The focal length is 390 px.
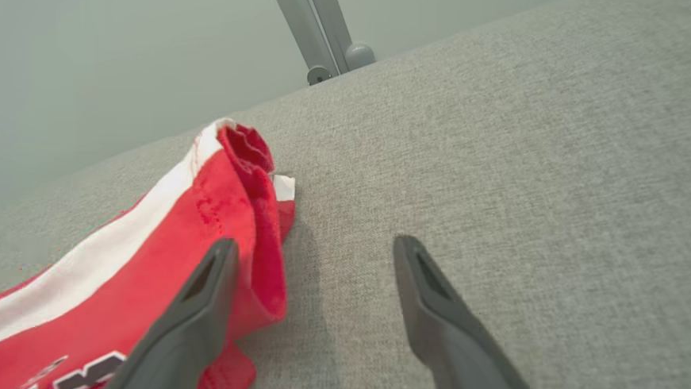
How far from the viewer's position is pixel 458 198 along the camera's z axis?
6.21 inches

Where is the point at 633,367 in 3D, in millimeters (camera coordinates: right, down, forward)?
(73, 44, 103)

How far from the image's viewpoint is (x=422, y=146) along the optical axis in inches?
7.33

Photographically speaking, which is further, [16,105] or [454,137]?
[16,105]

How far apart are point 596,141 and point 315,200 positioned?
0.112m

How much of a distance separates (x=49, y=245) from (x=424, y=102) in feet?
0.830

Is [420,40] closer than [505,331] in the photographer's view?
No

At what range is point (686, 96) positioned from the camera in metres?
0.159

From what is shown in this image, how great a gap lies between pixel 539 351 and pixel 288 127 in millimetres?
182

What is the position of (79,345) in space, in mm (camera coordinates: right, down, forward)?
(-91, 52, 122)

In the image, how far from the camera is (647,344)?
0.348ft

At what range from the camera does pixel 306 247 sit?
0.163 meters

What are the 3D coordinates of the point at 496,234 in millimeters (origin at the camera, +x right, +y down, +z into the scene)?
(52, 14, 142)

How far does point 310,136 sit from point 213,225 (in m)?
0.112

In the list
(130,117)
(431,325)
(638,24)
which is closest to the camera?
(431,325)

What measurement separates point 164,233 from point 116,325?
0.035 meters

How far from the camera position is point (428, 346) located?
0.273 feet

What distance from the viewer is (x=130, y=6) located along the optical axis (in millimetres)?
511

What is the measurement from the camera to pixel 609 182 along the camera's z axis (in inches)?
5.62

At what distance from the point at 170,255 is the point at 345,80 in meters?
0.189

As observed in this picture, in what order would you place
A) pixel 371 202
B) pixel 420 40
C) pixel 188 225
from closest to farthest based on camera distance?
pixel 188 225, pixel 371 202, pixel 420 40

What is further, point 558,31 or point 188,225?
point 558,31

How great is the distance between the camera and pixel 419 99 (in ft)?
0.717
